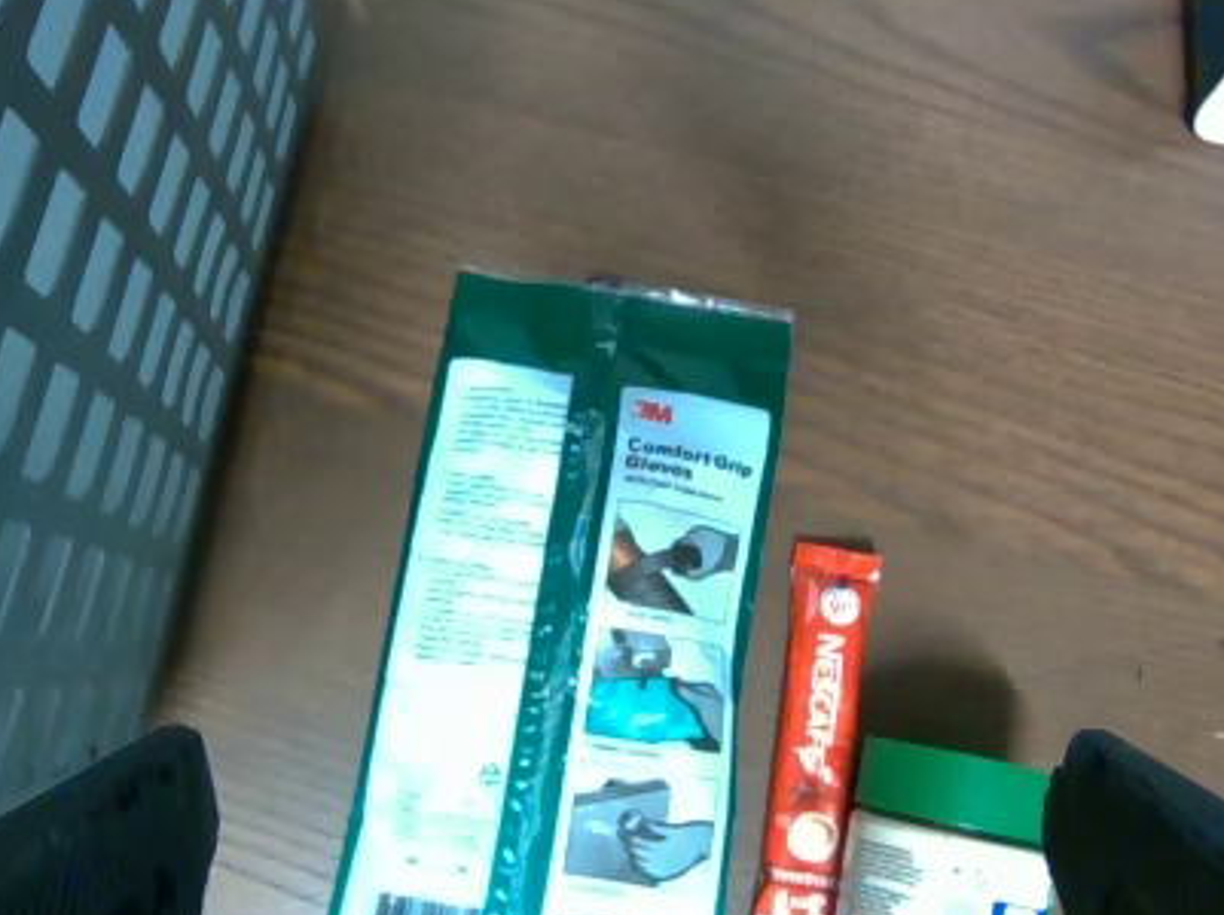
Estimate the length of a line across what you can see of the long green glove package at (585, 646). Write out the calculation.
Real size ≈ 12.9 cm
Endpoints: (392, 624), (740, 665)
Size in pixels = √((740 - 392)² + (665 - 624)²) = 350 px
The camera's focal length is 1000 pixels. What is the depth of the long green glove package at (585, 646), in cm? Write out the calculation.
Depth = focal length · real size / size in pixels = 1000 · 12.9 / 350 = 36.9 cm
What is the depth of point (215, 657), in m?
0.366
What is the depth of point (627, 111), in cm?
43.4
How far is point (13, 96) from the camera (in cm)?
18.2
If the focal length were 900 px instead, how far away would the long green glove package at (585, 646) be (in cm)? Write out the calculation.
Depth = focal length · real size / size in pixels = 900 · 12.9 / 350 = 33.2 cm
